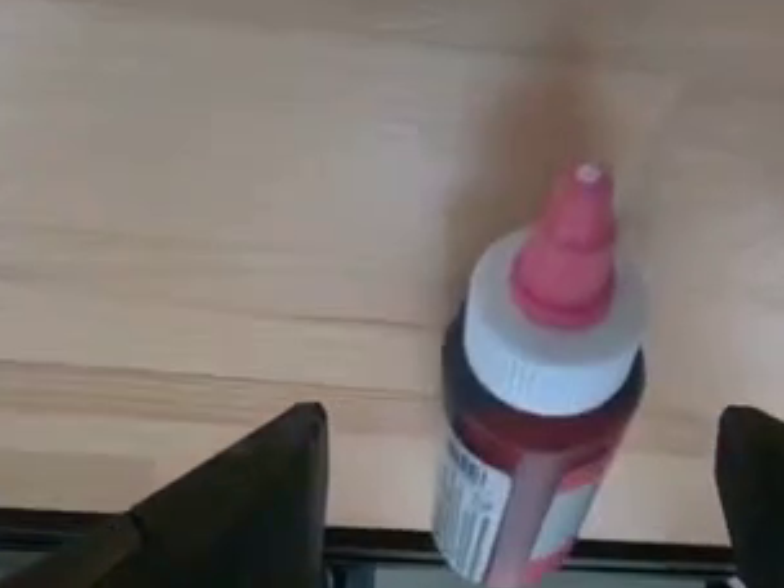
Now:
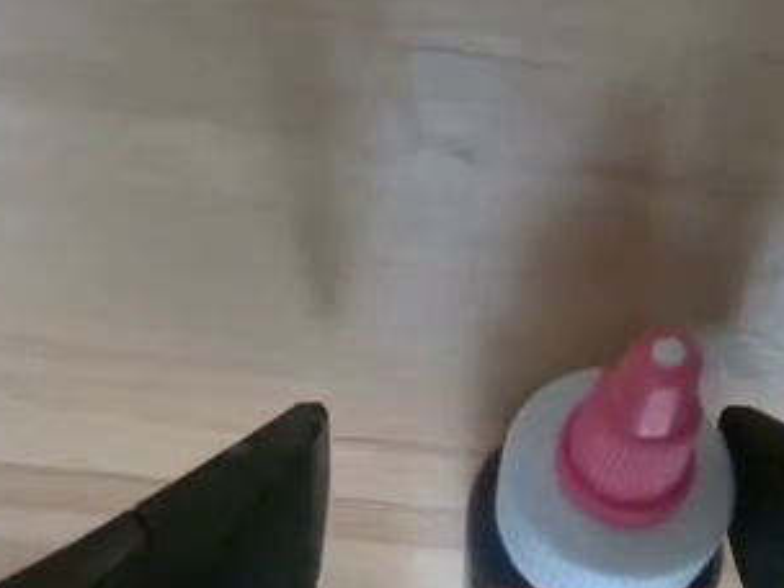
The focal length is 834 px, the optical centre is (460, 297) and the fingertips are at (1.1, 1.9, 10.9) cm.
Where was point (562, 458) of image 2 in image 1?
[515, 281]
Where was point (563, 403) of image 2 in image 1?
[513, 243]
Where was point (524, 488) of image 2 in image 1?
[488, 306]
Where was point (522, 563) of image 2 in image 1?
[489, 378]
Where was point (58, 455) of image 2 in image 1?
[96, 353]
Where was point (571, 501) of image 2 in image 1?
[524, 312]
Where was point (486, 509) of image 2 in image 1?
[457, 346]
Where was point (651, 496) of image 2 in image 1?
[585, 297]
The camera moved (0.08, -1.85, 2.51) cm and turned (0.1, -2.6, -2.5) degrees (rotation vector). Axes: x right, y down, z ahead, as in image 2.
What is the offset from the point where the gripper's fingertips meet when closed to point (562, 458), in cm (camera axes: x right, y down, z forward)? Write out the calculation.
Same point in image 1: (515, 281)
Lens distortion: small
With the camera's turn undone = (515, 281) rotated by (-0.1, 2.6, 2.5) degrees = (554, 286)
Disparity in y = 286 − 458 = -172 px
Pixels from centre = 286 − 297 = -11 px
Depth = (focal length × move down − pixels from centre × move ahead) / disparity = (834 × (-1.85) − (-11) × 2.51) / (-172) = (-1542.9 − (-27.61)) / (-172) = -1515.29 / (-172) = 8.8 cm
Right of the camera = (x − centre x) × depth / focal length = (562 − 460) × 8.8 / 834 = 1.1 cm
Down from the camera = (y − centre y) × depth / focal length = (458 − 297) × 8.8 / 834 = 1.7 cm
From the fingertips = (right, down, depth) − fingertips = (1.1, 1.7, 8.8) − (1.1, 1.9, 10.9) = (0.0, -0.2, -2.1) cm
Would closing now pinch that exact spot? yes
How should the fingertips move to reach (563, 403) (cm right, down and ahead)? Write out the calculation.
Same point in image 1: (513, 243)
Lens distortion: small
With the camera's turn undone = (513, 243) rotated by (-0.1, 2.6, 2.5) degrees = (553, 247)
Disparity in y = 247 − 403 = -156 px
Pixels from centre = 247 − 297 = -50 px
Depth = (focal length × move down − pixels from centre × move ahead) / disparity = (834 × (-1.85) − (-50) × 2.51) / (-156) = (-1542.9 − (-125.5)) / (-156) = -1417.4 / (-156) = 9.1 cm
Right of the camera = (x − centre x) × depth / focal length = (563 − 460) × 9.1 / 834 = 1.1 cm
Down from the camera = (y − centre y) × depth / focal length = (403 − 297) × 9.1 / 834 = 1.2 cm
From the fingertips = (right, down, depth) − fingertips = (1.1, 1.2, 9.1) − (1.1, 1.9, 10.9) = (0.0, -0.7, -1.8) cm
Would closing now pinch that exact spot? maybe
